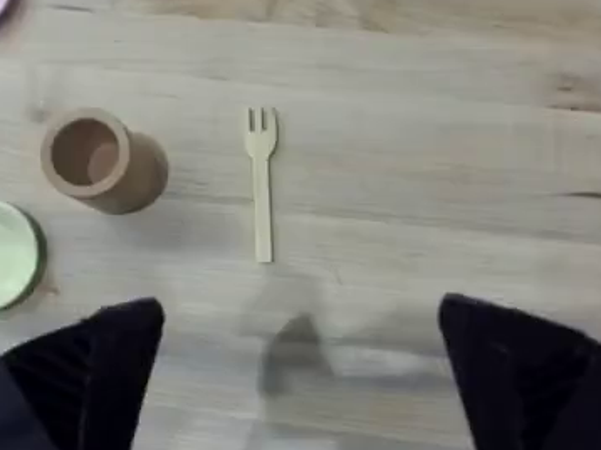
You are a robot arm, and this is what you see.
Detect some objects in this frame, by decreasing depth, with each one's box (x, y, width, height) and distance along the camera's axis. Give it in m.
1. wooden fork: [243, 107, 36, 157]; 0.435 m
2. brown wooden cup: [40, 109, 128, 106]; 0.426 m

